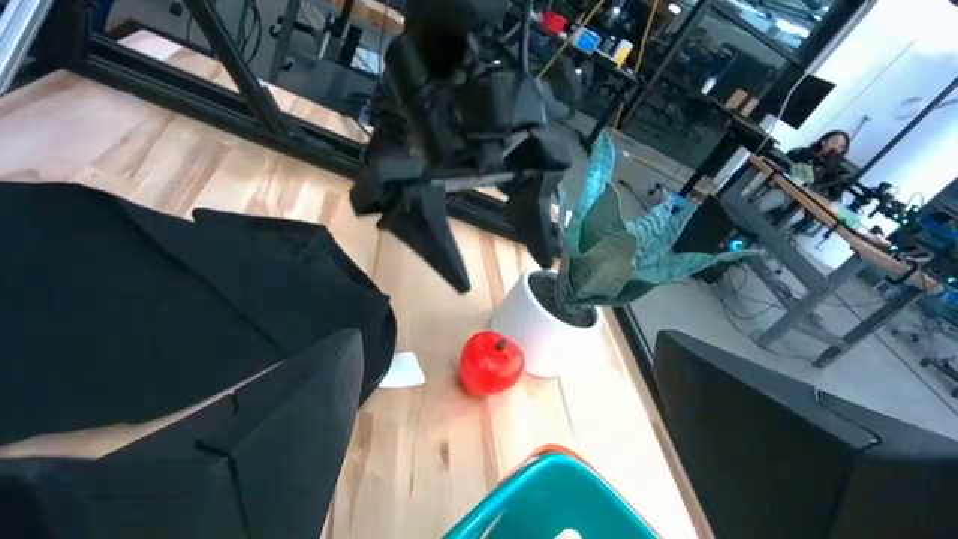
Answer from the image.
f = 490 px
**whats the distance to the tomato @ (490, 364) from the gripper fingers
(in cm) Roughly is fine.**
32 cm

**If the end effector travels 32 cm straight along where it's pointed, does it stop short of the basket @ (562, 502)? (yes/no)**
No

**How far must the arm move sideways so the gripper is aligned with the basket @ (562, 502), in cm? Roughly is fine.**
5 cm to the right

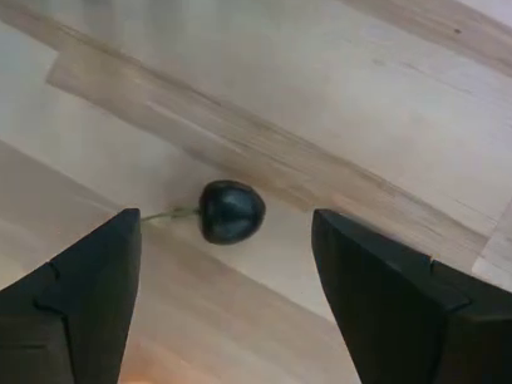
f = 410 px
**whats the distance to the stem @ (172, 215) from the gripper fingers
(in cm) Roughly is fine.**
6 cm

